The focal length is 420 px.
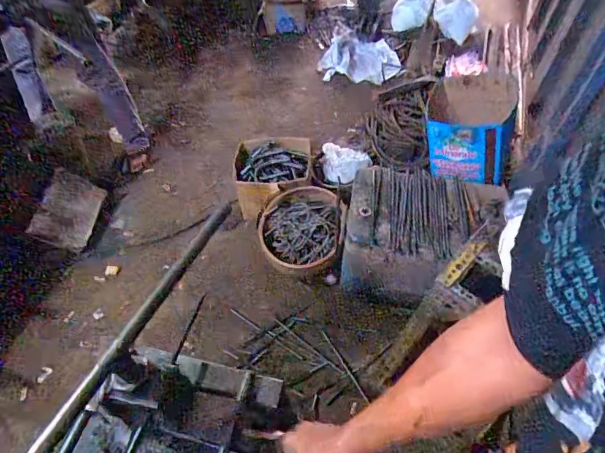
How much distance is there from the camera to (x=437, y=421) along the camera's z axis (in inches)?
15.63

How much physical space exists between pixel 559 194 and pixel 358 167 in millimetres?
1426

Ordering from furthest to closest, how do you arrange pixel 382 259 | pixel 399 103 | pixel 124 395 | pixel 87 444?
1. pixel 399 103
2. pixel 382 259
3. pixel 87 444
4. pixel 124 395

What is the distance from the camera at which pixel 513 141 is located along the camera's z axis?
5.885ft

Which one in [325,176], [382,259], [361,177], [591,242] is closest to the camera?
[591,242]

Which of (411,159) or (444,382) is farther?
(411,159)

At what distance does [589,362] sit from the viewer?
0.814ft

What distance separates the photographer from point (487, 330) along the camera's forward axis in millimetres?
369

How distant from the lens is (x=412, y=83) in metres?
1.943

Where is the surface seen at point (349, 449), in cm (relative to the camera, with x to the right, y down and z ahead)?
(5.1, 24.2, 45.7)

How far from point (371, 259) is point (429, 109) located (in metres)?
0.960

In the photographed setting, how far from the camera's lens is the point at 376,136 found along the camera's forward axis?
6.143 ft

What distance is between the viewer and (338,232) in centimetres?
148.4

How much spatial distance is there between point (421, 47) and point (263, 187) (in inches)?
61.23

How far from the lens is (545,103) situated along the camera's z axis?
1.946m

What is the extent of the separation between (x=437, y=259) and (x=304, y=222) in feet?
1.559

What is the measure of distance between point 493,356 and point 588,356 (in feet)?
0.396

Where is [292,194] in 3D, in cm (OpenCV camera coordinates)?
(-3.8, -11.8, 154.6)

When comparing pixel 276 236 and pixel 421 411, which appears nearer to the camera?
pixel 421 411

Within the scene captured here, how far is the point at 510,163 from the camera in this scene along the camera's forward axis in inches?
70.09

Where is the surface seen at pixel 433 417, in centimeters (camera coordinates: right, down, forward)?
(12.4, 18.1, 39.8)

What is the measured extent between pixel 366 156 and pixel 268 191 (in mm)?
471

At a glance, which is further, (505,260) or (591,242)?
(505,260)
